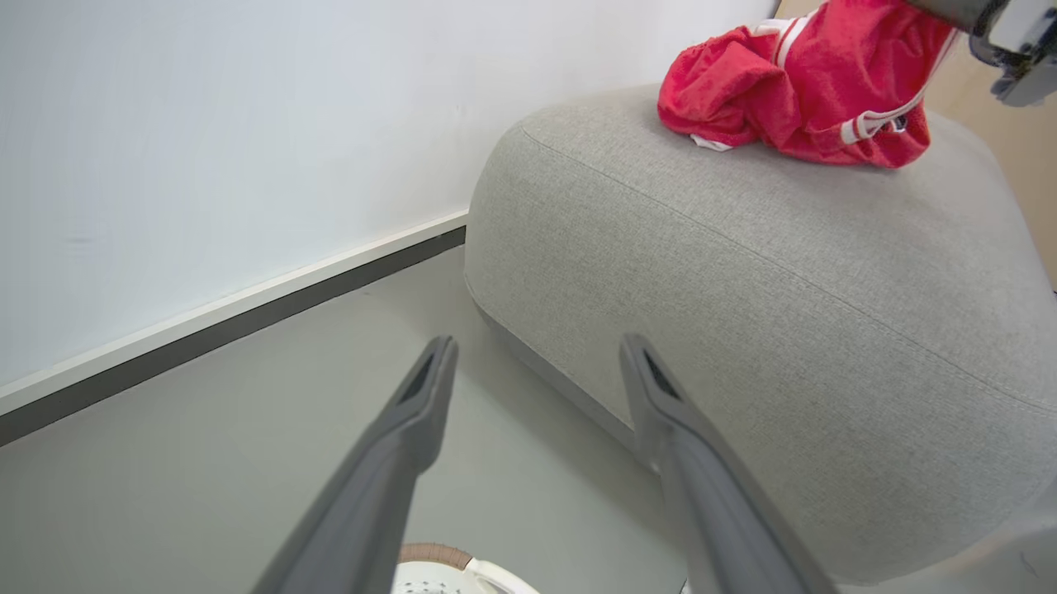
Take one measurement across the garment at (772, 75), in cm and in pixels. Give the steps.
Physical size: about 19.7 cm
Endpoints: (670, 68), (925, 86)
Size in pixels = sqrt((925 - 670)^2 + (86 - 68)^2) = 256 px
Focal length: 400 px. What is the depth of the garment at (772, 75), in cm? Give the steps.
Distance from the camera = focal length * physical size / size in pixels = 400 * 19.7 / 256 = 30.8 cm
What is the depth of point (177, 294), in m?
0.467
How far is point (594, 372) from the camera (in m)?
0.429
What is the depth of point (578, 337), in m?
0.419
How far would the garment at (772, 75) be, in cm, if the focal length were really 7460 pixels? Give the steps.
Distance from the camera = focal length * physical size / size in pixels = 7460 * 19.7 / 256 = 574.1 cm
